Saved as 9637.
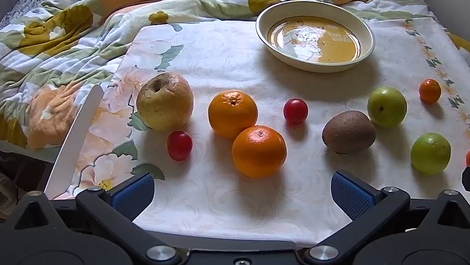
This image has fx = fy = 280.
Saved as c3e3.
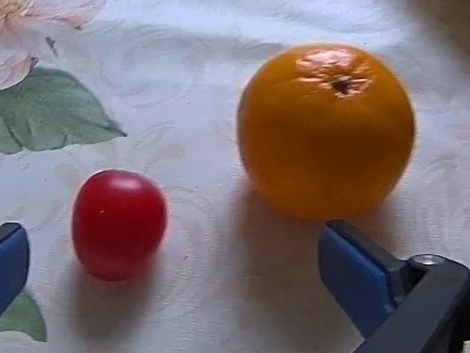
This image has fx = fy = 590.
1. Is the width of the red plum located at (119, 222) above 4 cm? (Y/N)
N
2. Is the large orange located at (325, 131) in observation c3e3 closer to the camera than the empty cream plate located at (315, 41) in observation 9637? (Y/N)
Y
